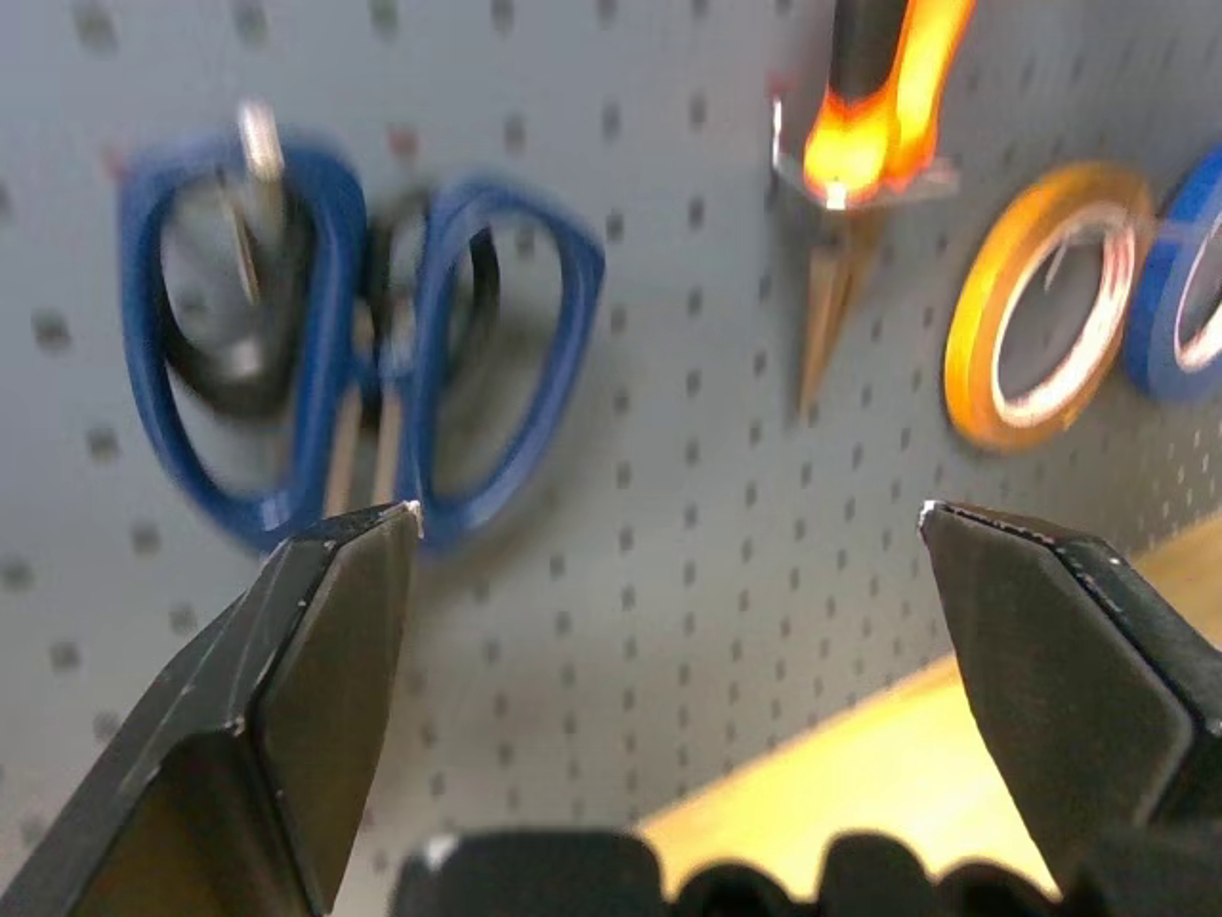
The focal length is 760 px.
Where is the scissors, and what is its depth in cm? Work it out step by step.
Pixel: (308, 367)
Edges: (125, 341), (587, 341)
Size in the image = 587 − 125 = 462 px
True size ≈ 8.2 cm
Depth = focal length × true size ÷ size in the image = 760 × 8.2 ÷ 462 = 13.5 cm
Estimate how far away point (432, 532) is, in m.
0.159
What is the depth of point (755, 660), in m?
0.307
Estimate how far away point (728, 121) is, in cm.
18.7
